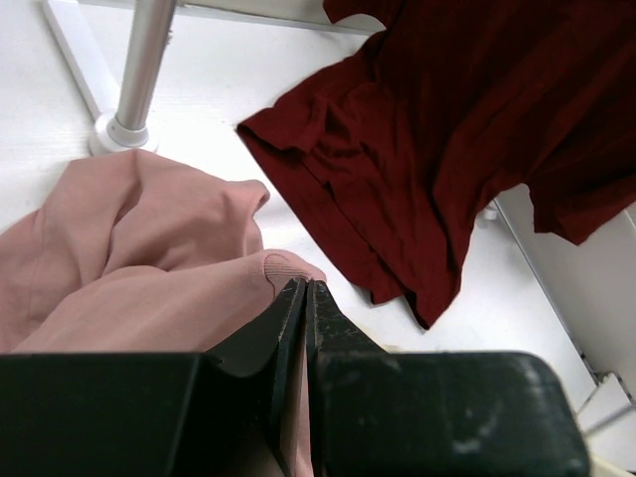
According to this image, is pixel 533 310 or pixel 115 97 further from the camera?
pixel 533 310

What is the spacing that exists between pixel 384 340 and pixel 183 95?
362mm

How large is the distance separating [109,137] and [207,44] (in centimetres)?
21.7

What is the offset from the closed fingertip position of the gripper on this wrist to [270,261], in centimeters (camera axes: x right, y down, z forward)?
(-1.6, -0.9, 2.0)

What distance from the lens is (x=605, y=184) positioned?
20.21 inches

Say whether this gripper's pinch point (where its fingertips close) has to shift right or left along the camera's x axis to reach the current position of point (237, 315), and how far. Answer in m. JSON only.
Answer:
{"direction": "left", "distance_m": 0.032}

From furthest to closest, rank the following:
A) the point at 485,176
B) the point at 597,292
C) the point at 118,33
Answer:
the point at 597,292 → the point at 485,176 → the point at 118,33

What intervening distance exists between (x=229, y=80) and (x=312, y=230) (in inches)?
8.53

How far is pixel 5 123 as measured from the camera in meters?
0.336

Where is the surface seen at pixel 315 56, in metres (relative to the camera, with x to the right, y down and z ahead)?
(-0.008, -0.287, 0.590)

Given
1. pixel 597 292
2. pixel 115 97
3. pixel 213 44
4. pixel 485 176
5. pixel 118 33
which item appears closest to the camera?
pixel 115 97

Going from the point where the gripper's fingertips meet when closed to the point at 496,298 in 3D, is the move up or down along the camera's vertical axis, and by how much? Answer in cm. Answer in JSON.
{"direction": "down", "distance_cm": 6.5}

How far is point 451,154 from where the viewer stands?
0.560 meters

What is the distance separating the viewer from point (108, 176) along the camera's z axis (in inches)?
12.53

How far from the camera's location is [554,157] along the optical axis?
0.539 meters

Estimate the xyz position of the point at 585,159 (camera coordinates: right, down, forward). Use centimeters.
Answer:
(35.5, -11.3, 51.6)

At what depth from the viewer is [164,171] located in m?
0.297

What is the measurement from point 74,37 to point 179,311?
0.357 m

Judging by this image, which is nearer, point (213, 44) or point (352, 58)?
point (213, 44)

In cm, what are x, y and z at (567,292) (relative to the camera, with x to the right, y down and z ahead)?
(42.6, 8.4, 66.4)

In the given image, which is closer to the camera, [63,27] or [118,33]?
[63,27]

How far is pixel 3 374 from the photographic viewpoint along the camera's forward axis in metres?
0.033

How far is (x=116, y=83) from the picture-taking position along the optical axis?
1.259 feet

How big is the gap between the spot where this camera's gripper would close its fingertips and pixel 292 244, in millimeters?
290

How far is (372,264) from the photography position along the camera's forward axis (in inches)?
18.57

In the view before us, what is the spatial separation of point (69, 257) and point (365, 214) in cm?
32.7

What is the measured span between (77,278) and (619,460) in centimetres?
74.5
